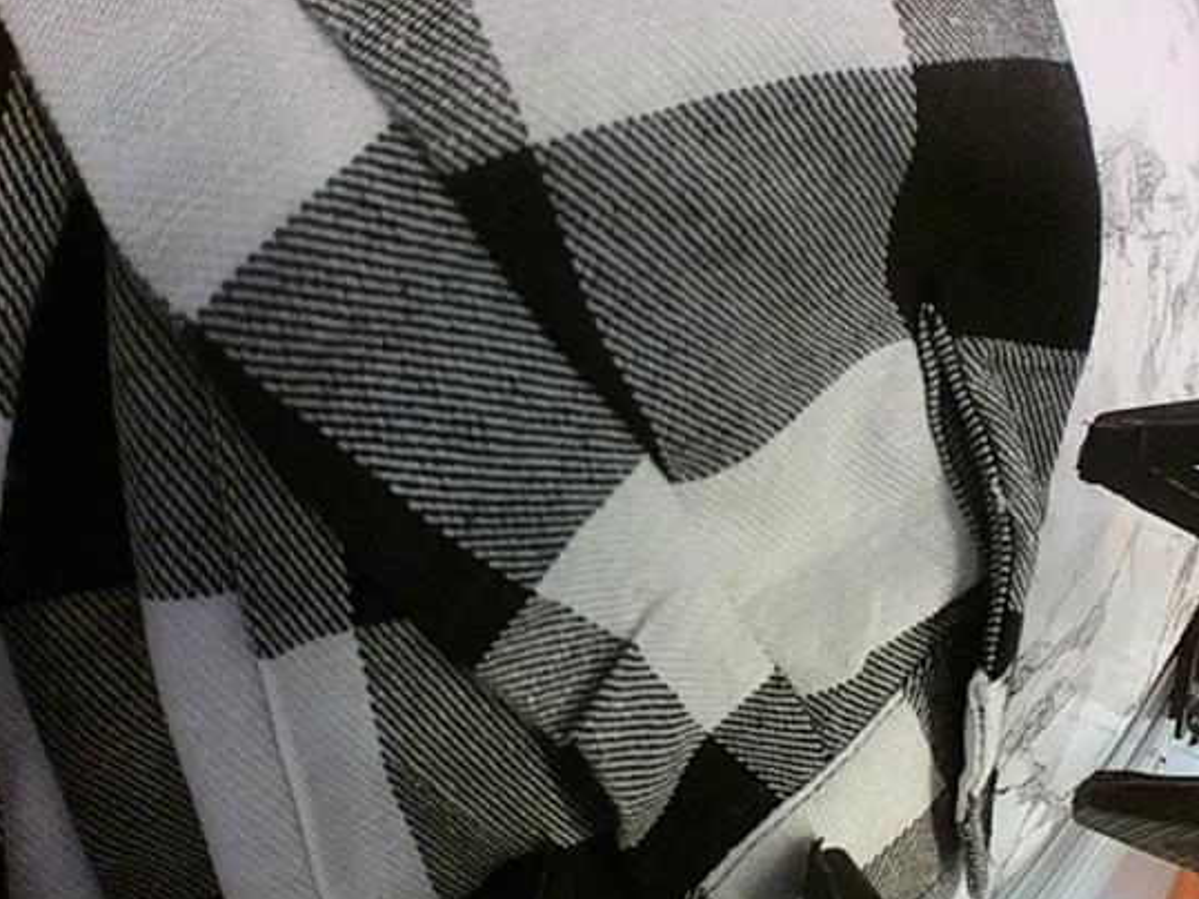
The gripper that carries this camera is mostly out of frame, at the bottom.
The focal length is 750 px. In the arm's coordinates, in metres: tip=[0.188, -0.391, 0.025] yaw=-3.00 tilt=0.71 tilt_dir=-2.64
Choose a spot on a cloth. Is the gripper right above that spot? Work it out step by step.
Cloth: at (517, 370)
Going straight down, the gripper lands at: (688, 885)
Offset right in the image ~ -0.022 m
Offset up in the image ~ 0.069 m
Image right, in the arm's axes = (cos(yaw), sin(yaw)) = (cos(-3.00), sin(-3.00)) = (-0.990, -0.141)
Image up, in the arm's axes = (-sin(yaw), cos(yaw)) = (0.141, -0.990)
Move = offset right * image right + offset up * image up = -0.022 * (-0.990, -0.141) + 0.069 * (0.141, -0.990) = (0.032, -0.065) m
Goal = tip + move = (0.188, -0.391) + (0.032, -0.065) = (0.220, -0.456) m
Length of the move = sqrt(0.032**2 + (-0.065)**2) = 0.072 m
Lined up (within 0.02 m)? 0.072 >= 0.02, so no
